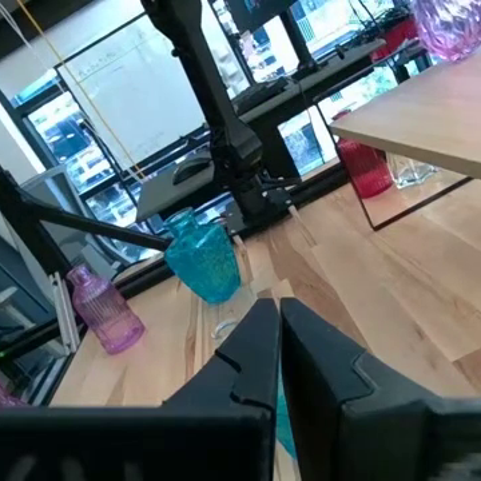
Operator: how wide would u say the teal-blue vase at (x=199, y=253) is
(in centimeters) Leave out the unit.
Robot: 8.7
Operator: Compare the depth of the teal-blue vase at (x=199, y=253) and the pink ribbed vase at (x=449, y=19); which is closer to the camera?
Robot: pink ribbed vase
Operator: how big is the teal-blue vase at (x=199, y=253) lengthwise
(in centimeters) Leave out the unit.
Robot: 13.3
